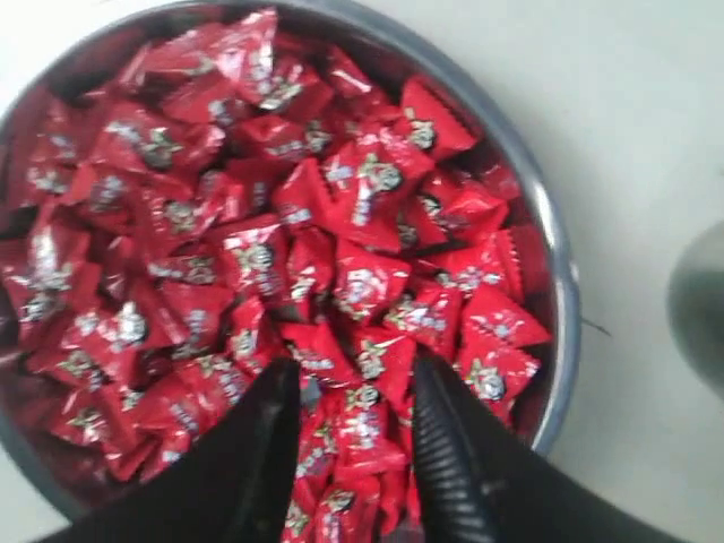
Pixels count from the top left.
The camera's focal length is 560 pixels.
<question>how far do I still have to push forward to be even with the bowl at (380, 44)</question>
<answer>Approx. 91 mm.</answer>
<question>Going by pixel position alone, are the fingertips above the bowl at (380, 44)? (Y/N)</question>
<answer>N.</answer>
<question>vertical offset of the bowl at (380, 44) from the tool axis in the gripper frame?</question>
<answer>Up: 70 mm.</answer>
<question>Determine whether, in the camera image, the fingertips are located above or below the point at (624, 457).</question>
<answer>Above.</answer>
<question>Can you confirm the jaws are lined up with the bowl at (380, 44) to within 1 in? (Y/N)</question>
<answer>N.</answer>
